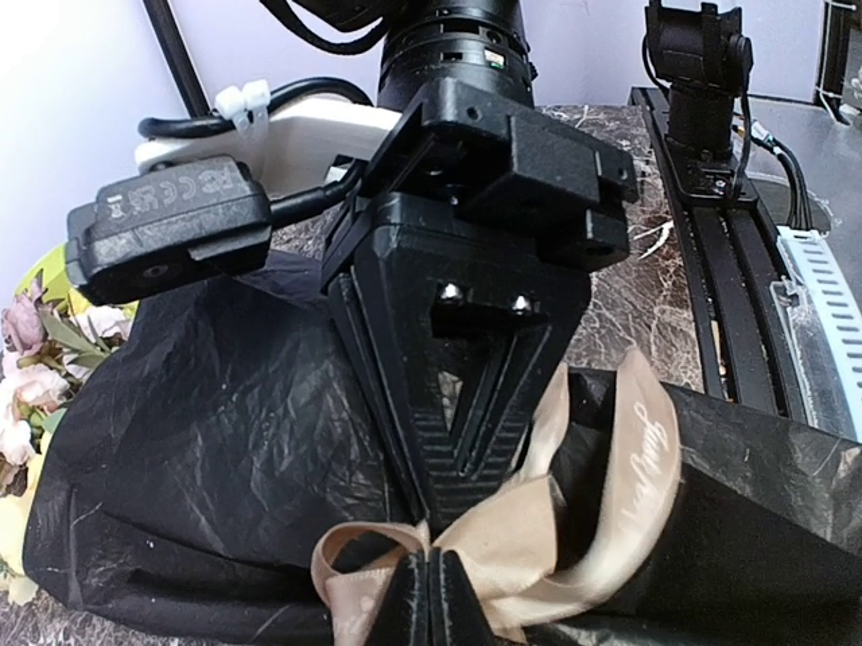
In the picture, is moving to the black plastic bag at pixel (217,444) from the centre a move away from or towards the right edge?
away from
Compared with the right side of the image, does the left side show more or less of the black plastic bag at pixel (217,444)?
more
